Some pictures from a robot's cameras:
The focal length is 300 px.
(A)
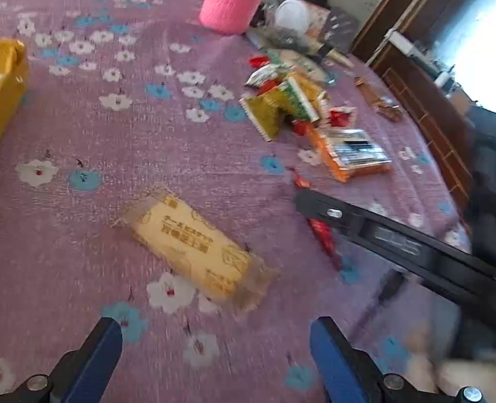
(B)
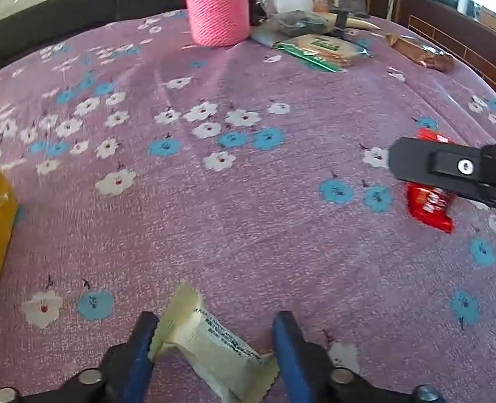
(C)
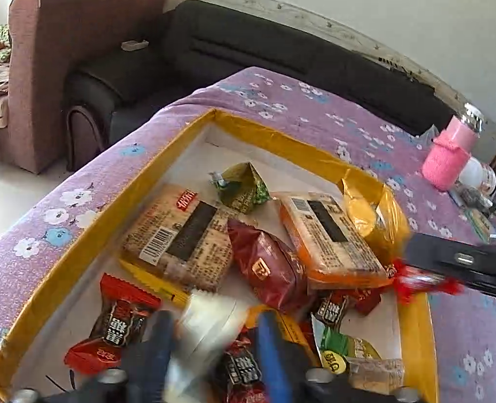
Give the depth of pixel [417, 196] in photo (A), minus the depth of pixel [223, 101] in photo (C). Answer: -6.2 cm
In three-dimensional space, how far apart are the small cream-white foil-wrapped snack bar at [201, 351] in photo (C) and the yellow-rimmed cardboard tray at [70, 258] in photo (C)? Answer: 8.0 cm
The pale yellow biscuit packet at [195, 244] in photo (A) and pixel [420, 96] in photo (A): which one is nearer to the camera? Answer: the pale yellow biscuit packet at [195, 244] in photo (A)
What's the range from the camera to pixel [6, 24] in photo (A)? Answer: 20.8 cm
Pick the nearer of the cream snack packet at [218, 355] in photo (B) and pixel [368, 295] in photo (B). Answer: the cream snack packet at [218, 355] in photo (B)
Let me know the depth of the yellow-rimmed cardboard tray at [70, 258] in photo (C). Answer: 12.9 cm
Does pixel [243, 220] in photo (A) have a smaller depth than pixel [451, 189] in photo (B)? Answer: no
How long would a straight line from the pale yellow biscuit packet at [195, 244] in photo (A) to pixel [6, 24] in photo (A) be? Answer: 33.0 cm
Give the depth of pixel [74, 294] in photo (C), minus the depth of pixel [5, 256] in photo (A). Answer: 2.3 cm
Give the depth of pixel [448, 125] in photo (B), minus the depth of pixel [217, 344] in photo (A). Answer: 10.0 cm
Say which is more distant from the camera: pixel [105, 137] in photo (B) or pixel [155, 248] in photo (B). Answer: pixel [105, 137] in photo (B)
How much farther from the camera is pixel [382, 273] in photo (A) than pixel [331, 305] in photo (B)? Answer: 10.8 cm
